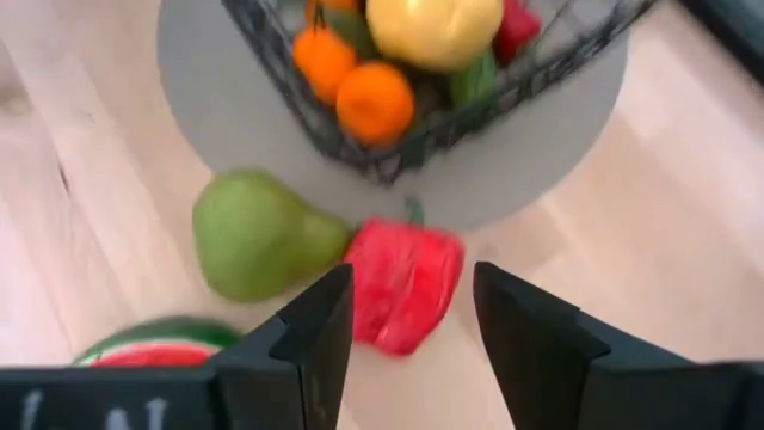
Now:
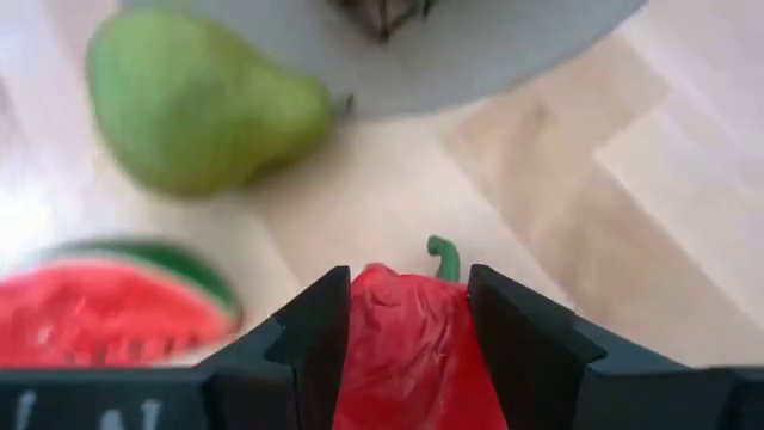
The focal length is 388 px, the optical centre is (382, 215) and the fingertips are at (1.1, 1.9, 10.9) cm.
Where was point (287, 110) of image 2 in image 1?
[323, 241]
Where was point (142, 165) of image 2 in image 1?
[230, 290]
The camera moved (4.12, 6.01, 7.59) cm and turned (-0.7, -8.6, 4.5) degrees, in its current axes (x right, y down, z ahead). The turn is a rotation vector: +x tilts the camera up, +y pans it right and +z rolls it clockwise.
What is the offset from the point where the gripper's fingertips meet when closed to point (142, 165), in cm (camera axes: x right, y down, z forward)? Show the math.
In image 1: (230, 290)
Lens distortion: small
Corrected for the turn = (230, 290) rotated by (0.7, 8.6, -4.5) degrees = (300, 291)
Disparity in x = 300 - 142 = 158 px
Pixels from centre = 300 - 382 = -82 px
Depth = (focal length × move right - pixels from centre × move ahead) / disparity = (388 × 4.12 - (-82) × 7.59) / 158 = (1598.56 - (-622.38)) / 158 = 2220.94 / 158 = 14.1 cm
Right of the camera = (x - centre x) × depth / focal length = (142 - 382) × 14.1 / 388 = -8.7 cm
Down from the camera = (y - centre y) × depth / focal length = (165 - 215) × 14.1 / 388 = -1.8 cm
Offset = (right, down, depth) - fingertips = (-8.7, -1.8, 14.1) - (1.1, 1.9, 10.9) = (-9.8, -3.7, 3.2) cm
Between the fingers? no
